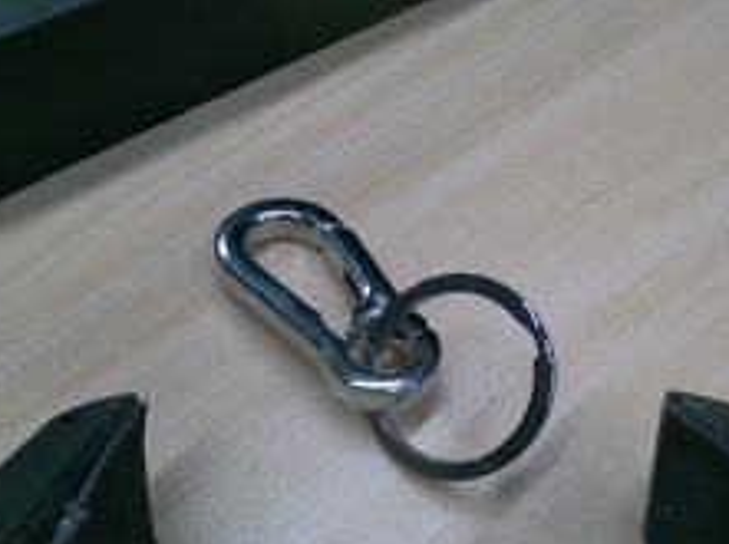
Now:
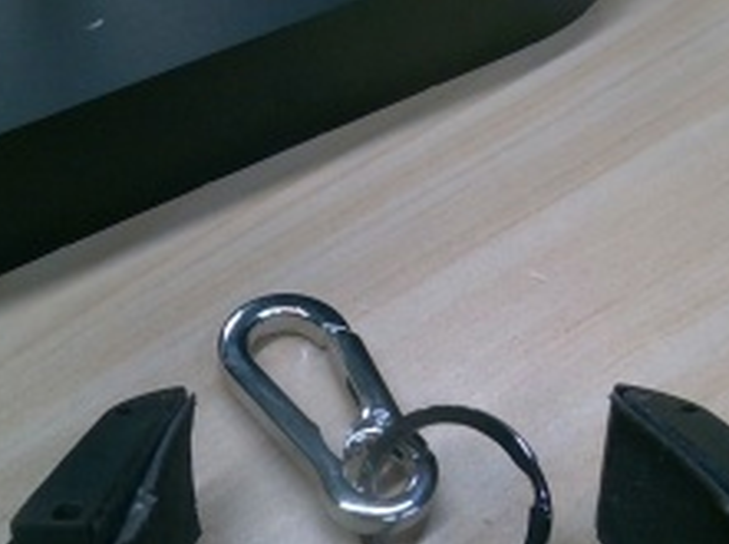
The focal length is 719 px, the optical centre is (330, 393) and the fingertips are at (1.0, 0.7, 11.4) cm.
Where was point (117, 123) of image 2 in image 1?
[100, 38]
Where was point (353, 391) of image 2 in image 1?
[352, 285]
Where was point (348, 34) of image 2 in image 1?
out of view
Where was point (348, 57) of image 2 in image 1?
out of view
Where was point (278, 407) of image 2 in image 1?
[279, 299]
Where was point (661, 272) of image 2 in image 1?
[645, 163]
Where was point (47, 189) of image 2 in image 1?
[34, 109]
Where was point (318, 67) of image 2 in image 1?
out of view
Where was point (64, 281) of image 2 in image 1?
[56, 205]
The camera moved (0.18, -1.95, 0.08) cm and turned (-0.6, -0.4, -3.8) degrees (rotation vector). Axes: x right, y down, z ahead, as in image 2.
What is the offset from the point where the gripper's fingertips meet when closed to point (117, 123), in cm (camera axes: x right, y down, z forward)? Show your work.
Match in image 1: (100, 38)
Lens distortion: small
Without the rotation = (100, 38) rotated by (0.6, 0.4, 3.8) degrees = (129, 15)
Shift in y = 15 - 123 = -108 px
Pixels from centre = 15 - 393 = -378 px
Depth = (focal length * move down - pixels from centre * move ahead) / shift = (719 * (-1.95) - (-378) * 0.08) / (-108) = (-1402.05 - (-30.24)) / (-108) = -1371.81 / (-108) = 12.7 cm
Right of the camera = (x - centre x) * depth / focal length = (117 - 330) * 12.7 / 719 = -3.8 cm
Down from the camera = (y - centre y) * depth / focal length = (123 - 393) * 12.7 / 719 = -4.8 cm
From the fingertips = (right, down, depth) - fingertips = (-3.8, -4.8, 12.7) - (1.0, 0.7, 11.4) = (-4.8, -5.5, 1.3) cm
Between the fingers? no
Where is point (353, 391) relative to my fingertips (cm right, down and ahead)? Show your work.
Match in image 1: (352, 285)
Lens distortion: small
Without the rotation = (352, 285) rotated by (0.6, 0.4, 3.8) degrees = (364, 279)
Shift in y = 279 - 391 = -112 px
Pixels from centre = 279 - 393 = -114 px
Depth = (focal length * move down - pixels from centre * move ahead) / shift = (719 * (-1.95) - (-114) * 0.08) / (-112) = (-1402.05 - (-9.12)) / (-112) = -1392.93 / (-112) = 12.4 cm
Right of the camera = (x - centre x) * depth / focal length = (353 - 330) * 12.4 / 719 = 0.4 cm
Down from the camera = (y - centre y) * depth / focal length = (391 - 393) * 12.4 / 719 = 0.0 cm
From the fingertips = (right, down, depth) - fingertips = (0.4, 0.0, 12.4) - (1.0, 0.7, 11.4) = (-0.6, -0.7, 1.0) cm
Between the fingers? maybe
